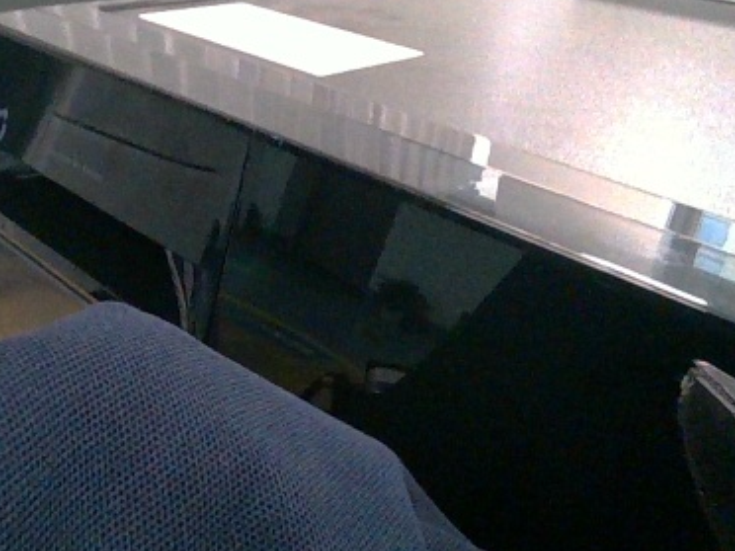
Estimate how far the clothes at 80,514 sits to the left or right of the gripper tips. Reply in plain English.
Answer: Approximately 2.9 cm to the left.
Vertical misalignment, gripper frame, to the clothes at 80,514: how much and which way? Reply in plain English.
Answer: Looks like 0.2 cm down.
